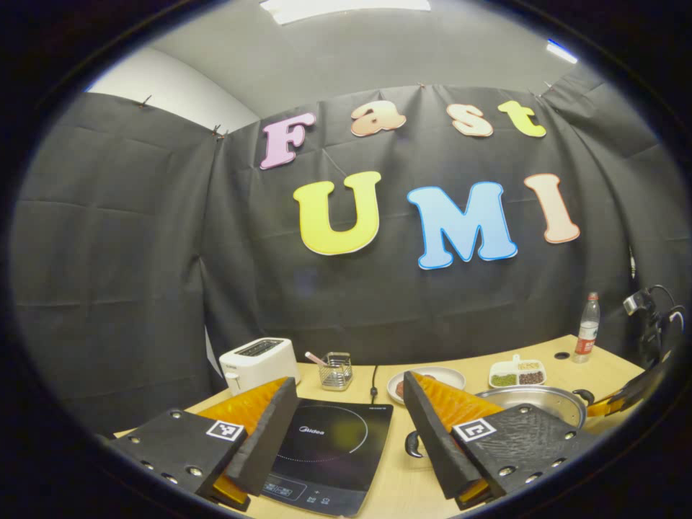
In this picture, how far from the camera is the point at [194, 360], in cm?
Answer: 77.2
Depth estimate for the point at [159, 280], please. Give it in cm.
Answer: 74.6
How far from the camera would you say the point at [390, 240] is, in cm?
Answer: 80.4
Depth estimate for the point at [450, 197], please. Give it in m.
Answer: 0.770
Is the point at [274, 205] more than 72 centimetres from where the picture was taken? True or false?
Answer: True
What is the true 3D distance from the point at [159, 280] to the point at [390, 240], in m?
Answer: 0.974
